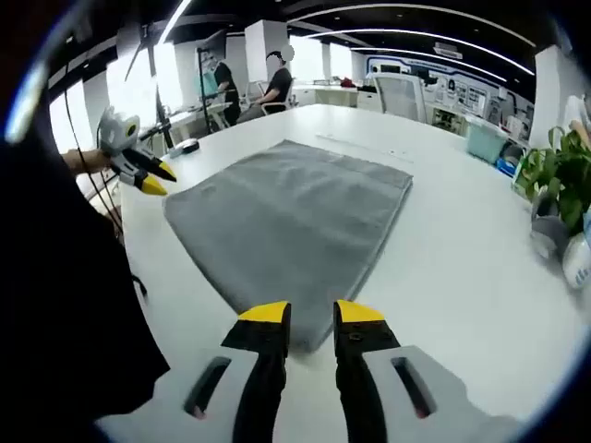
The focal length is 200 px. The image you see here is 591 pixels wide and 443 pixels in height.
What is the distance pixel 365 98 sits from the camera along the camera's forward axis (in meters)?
2.336

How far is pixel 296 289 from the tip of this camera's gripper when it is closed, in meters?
0.062

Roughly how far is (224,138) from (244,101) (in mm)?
3614

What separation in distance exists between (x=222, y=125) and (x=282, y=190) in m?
2.319

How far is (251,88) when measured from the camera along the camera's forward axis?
3.419 m

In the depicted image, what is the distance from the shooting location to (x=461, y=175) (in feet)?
1.202

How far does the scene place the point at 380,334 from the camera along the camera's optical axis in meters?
0.069

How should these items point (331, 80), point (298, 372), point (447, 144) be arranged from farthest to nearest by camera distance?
point (331, 80)
point (447, 144)
point (298, 372)

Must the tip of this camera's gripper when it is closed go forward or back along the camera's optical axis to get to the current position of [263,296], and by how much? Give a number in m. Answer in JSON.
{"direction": "forward", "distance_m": 0.050}

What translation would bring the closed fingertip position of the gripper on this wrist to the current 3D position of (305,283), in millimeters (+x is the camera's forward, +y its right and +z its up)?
(60, -13, -14)

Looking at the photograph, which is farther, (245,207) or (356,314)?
(245,207)

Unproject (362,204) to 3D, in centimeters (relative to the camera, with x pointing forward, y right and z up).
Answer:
(28.1, 8.2, 1.6)

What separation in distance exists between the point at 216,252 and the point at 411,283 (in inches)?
9.07

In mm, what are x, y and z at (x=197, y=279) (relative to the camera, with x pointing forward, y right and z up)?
(194, -128, -75)

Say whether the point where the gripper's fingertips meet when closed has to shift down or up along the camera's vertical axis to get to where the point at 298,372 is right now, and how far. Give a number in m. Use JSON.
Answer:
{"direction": "down", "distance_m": 0.075}

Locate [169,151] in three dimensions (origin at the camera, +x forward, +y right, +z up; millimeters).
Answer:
(538, -486, 224)

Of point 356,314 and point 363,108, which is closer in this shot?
point 356,314

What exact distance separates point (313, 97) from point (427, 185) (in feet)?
10.469

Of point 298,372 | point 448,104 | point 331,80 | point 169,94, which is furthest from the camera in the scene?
point 331,80

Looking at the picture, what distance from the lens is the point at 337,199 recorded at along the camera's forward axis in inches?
11.45

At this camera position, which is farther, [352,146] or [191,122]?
[191,122]

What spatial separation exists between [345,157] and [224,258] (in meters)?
0.326

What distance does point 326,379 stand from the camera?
4.57 inches

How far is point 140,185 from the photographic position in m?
0.240

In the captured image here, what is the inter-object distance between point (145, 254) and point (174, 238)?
61mm

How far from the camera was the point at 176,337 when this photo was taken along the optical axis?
13.6cm

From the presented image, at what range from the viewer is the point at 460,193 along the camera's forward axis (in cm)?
30.8
